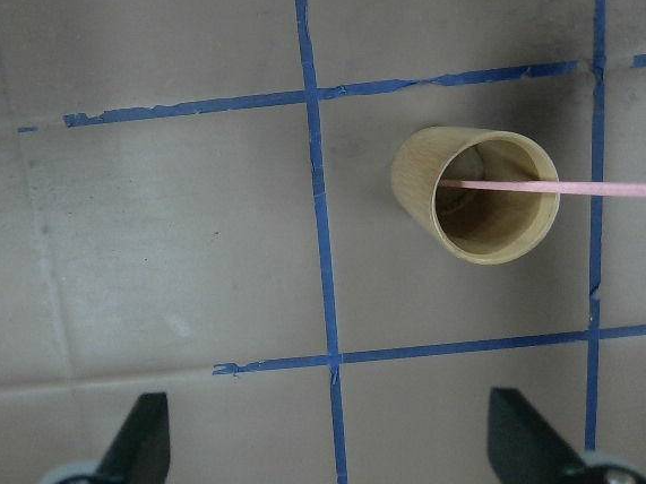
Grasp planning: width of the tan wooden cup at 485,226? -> About 83 millimeters across.
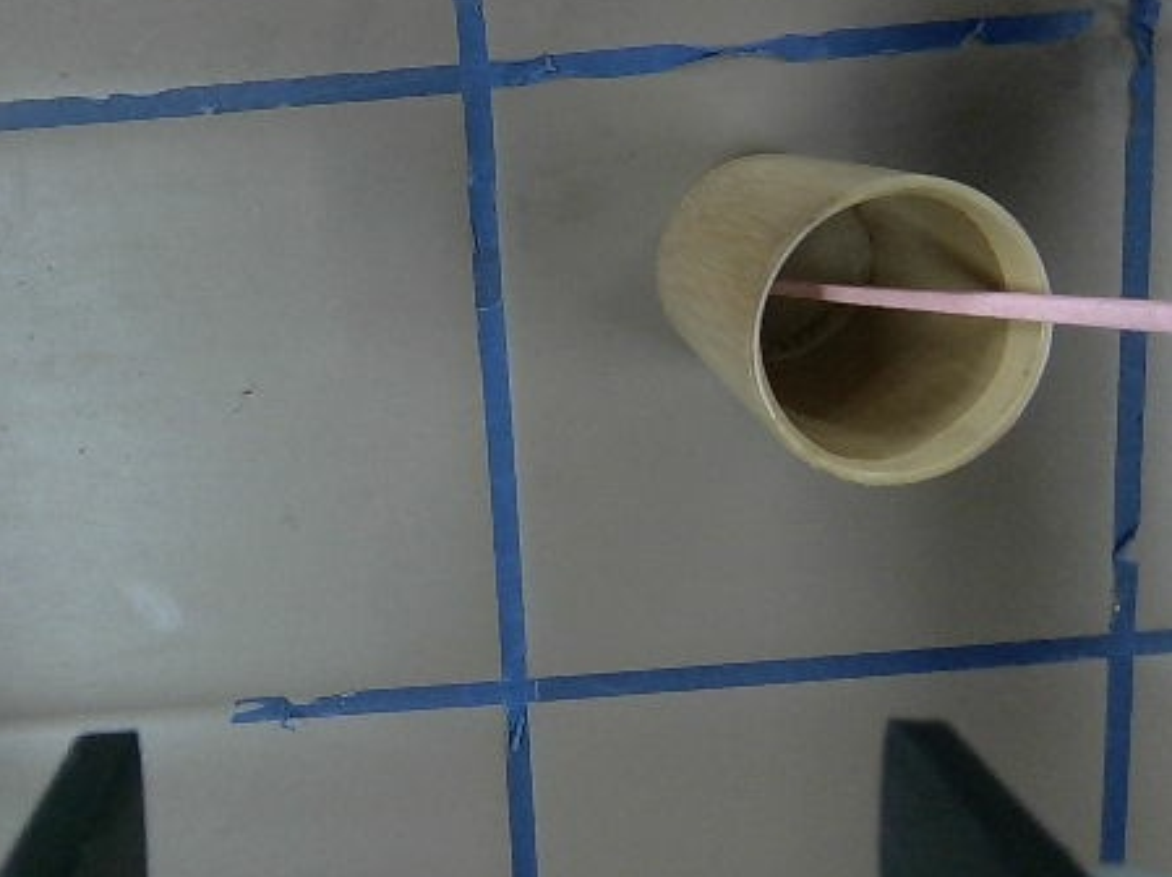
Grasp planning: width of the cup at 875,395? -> About 82 millimeters across.
